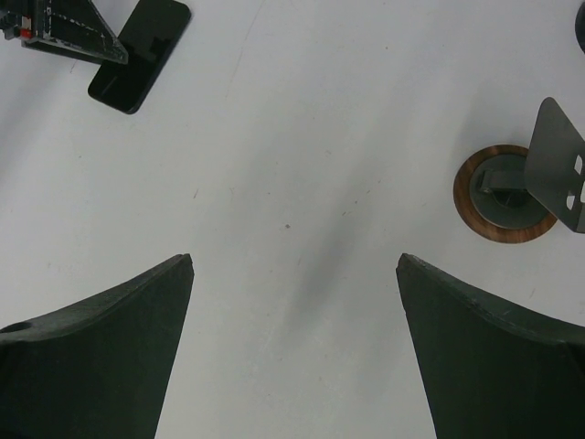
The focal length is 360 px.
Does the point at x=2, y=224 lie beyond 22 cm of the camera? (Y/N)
Y
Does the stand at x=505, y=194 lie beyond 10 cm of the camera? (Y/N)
Y
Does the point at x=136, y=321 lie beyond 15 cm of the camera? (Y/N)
N
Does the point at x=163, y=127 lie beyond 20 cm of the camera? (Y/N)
Y
